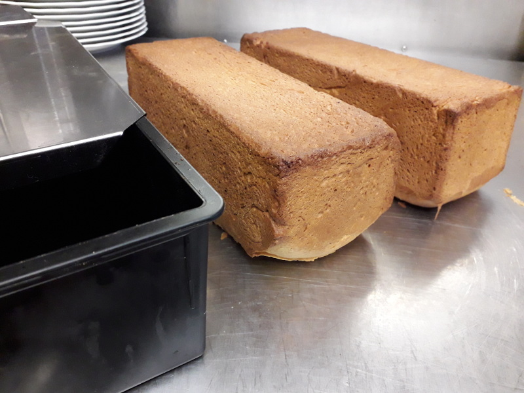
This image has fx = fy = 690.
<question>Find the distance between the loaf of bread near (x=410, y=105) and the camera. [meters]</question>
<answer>0.888 meters.</answer>
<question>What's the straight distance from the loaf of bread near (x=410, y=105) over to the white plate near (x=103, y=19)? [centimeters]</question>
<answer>53.6 centimeters.</answer>
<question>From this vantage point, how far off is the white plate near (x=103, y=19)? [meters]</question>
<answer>1.123 meters.</answer>
